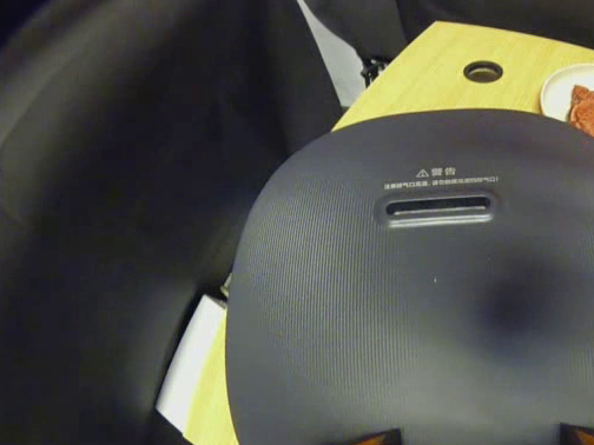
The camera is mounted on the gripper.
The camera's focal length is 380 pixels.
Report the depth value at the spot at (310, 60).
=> 103.5 cm.
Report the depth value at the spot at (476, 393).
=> 12.6 cm.
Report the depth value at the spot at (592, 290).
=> 12.1 cm.
